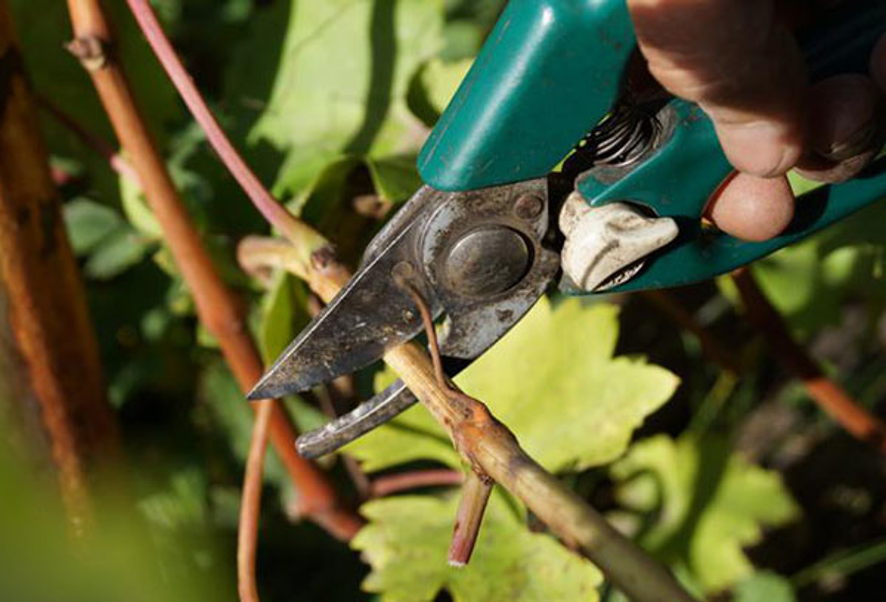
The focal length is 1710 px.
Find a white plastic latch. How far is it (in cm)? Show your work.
Pixel: (607, 239)
Edge pixels: (563, 248), (675, 226)
Size in pixels = sqrt((675 - 563)^2 + (248 - 226)^2) = 114 px
Physical size: about 2.4 cm
Distance = focal length * physical size / size in pixels = 1710 * 2.4 / 114 = 36.0 cm
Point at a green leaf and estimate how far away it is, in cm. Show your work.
Pixel: (544, 393)
Edge pixels: (349, 449), (668, 372)
Size in pixels = sqrt((668 - 349)^2 + (449 - 372)^2) = 328 px
Physical size: about 8.7 cm
Distance = focal length * physical size / size in pixels = 1710 * 8.7 / 328 = 45.4 cm
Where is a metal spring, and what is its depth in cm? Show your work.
Pixel: (622, 136)
Edge pixels: (589, 154), (657, 120)
Size in pixels = sqrt((657 - 589)^2 + (154 - 120)^2) = 76 px
Physical size: about 1.6 cm
Distance = focal length * physical size / size in pixels = 1710 * 1.6 / 76 = 36.0 cm
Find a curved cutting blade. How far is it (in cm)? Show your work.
Pixel: (443, 269)
Edge pixels: (248, 396), (547, 213)
Size in pixels = sqrt((547 - 248)^2 + (396 - 213)^2) = 351 px
Physical size: about 7.4 cm
Distance = focal length * physical size / size in pixels = 1710 * 7.4 / 351 = 36.1 cm
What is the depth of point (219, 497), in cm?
53.8
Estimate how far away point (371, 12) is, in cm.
47.2
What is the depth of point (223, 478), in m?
0.545
